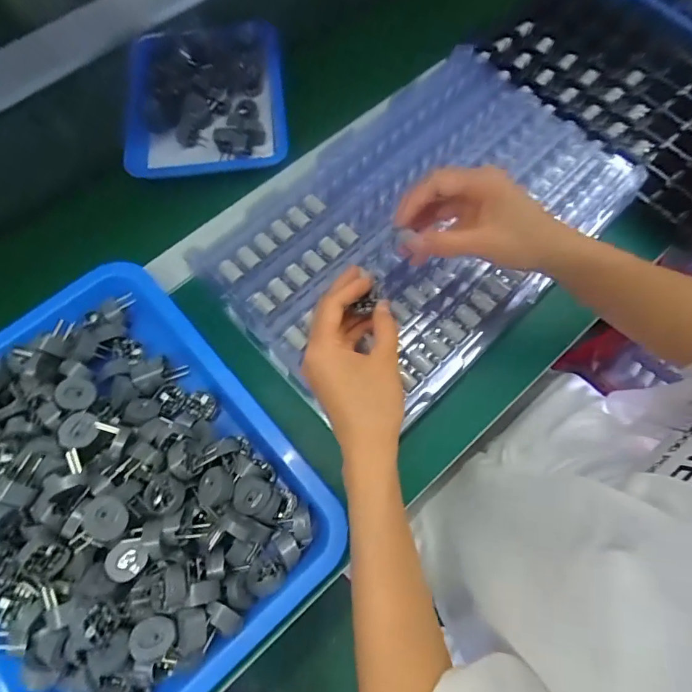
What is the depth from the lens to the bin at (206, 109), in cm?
51.9
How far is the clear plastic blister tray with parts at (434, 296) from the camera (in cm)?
42.0
